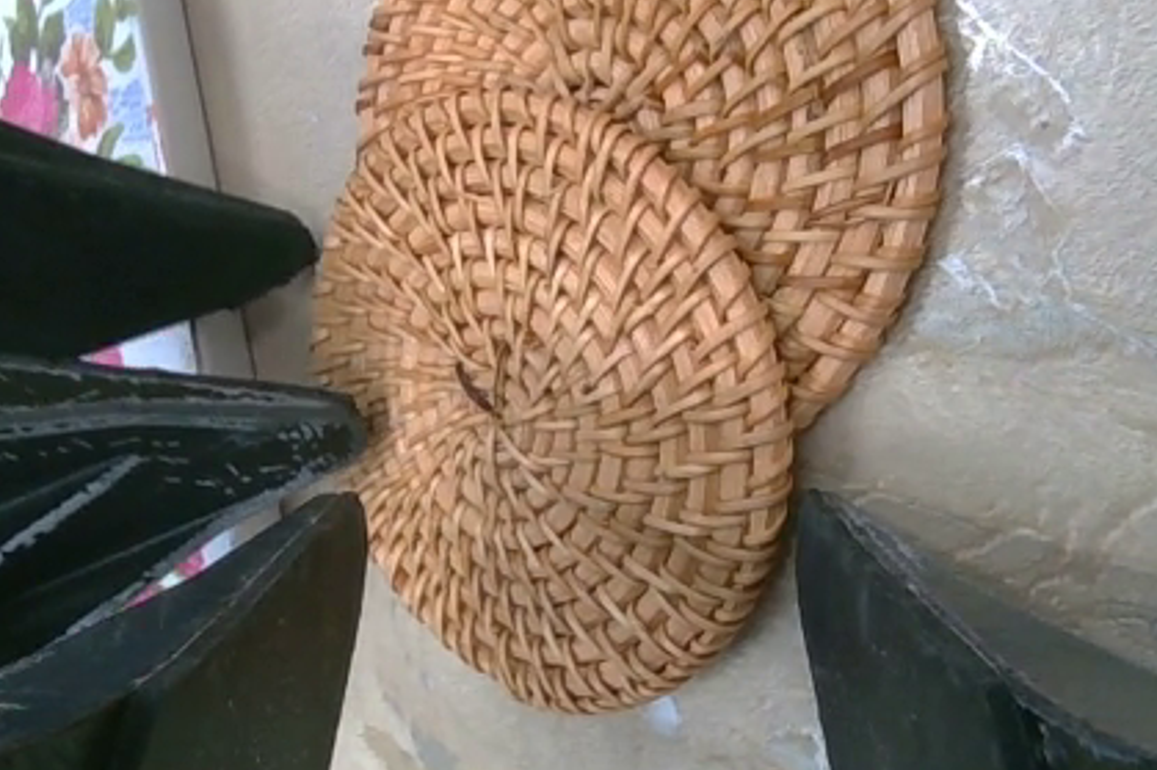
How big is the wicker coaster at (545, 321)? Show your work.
Physical size ≈ 9.6 cm
Edge pixels: (466, 94), (651, 696)
Size in pixels = √((651 − 466)² + (696 − 94)²) = 630 px
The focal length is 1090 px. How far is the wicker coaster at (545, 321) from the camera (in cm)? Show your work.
Distance from the camera = focal length × physical size / size in pixels = 1090 × 9.6 / 630 = 16.6 cm
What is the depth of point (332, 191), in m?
0.211
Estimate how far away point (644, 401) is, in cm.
15.4
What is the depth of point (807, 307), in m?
0.143
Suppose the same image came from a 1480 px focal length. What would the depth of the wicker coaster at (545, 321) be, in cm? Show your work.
Distance from the camera = focal length × physical size / size in pixels = 1480 × 9.6 / 630 = 22.6 cm
